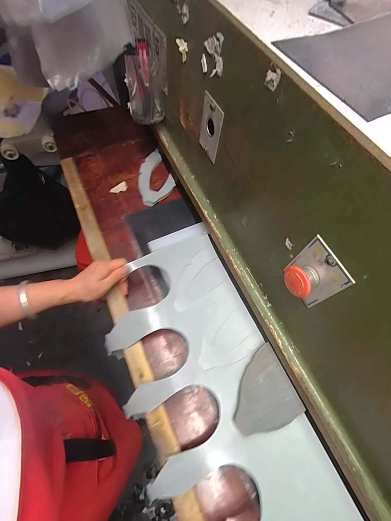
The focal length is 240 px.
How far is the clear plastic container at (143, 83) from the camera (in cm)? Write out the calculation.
Endpoints: (137, 42), (151, 124)
Actual size ~ 17.9 cm
Apparent size = sqrt((151 - 137)**2 + (124 - 42)**2) = 83 px
Depth = focal length * actual size / apparent size = 240 * 17.9 / 83 = 51.8 cm
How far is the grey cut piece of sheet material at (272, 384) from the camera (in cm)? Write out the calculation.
Endpoints: (253, 354), (290, 423)
Actual size ~ 12.5 cm
Apparent size = sqrt((290 - 253)**2 + (423 - 354)**2) = 78 px
Depth = focal length * actual size / apparent size = 240 * 12.5 / 78 = 38.5 cm
